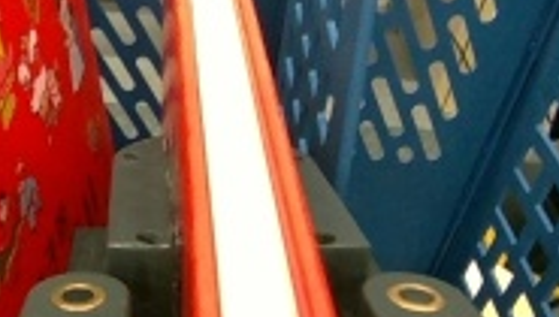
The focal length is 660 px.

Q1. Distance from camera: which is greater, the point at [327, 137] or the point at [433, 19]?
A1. The more distant is the point at [433, 19].

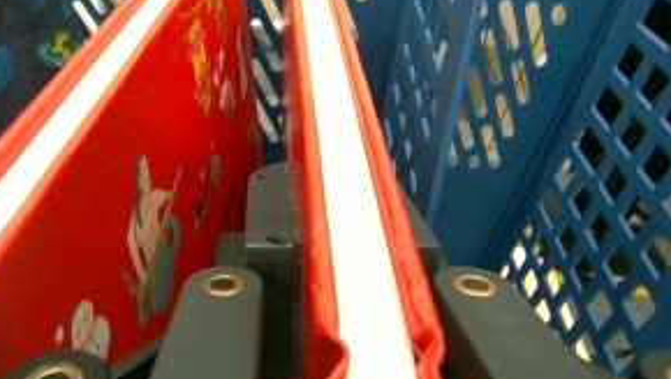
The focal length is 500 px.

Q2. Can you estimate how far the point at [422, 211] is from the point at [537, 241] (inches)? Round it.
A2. 5 inches or so.

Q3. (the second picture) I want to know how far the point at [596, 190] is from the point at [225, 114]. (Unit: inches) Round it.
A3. Roughly 6 inches in a straight line.

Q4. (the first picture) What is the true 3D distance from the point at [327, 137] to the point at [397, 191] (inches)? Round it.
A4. ~6 inches

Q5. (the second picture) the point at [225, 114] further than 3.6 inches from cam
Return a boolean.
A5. true

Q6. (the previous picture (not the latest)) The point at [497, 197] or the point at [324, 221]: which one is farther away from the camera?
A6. The point at [497, 197], it's more distant.

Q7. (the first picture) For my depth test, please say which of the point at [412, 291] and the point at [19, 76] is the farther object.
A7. The point at [19, 76], by depth.

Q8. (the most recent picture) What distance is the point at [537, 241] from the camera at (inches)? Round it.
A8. About 10 inches.

